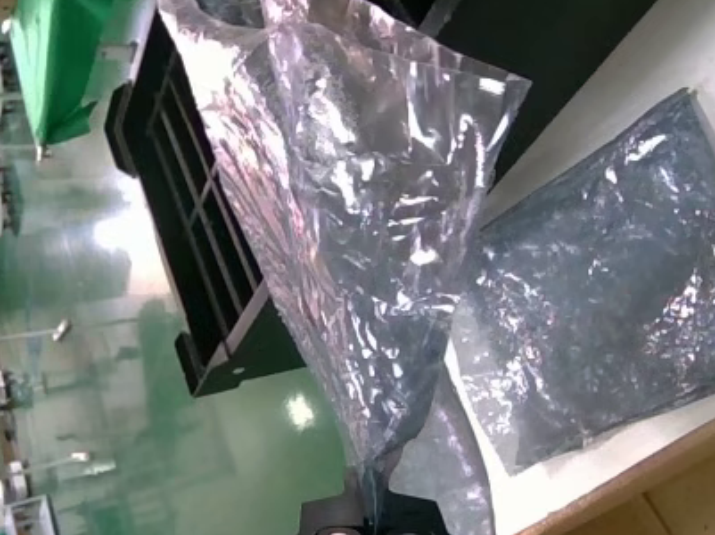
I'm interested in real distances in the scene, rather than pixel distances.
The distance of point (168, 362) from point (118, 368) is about 0.82 m.
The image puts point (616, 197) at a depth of 0.42 m.
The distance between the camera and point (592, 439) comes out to 0.46 m.
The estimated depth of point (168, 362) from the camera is 3.56 m.
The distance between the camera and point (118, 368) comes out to 4.22 m.
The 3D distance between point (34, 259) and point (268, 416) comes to 3.76 m.
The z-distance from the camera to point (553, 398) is 0.48 m.
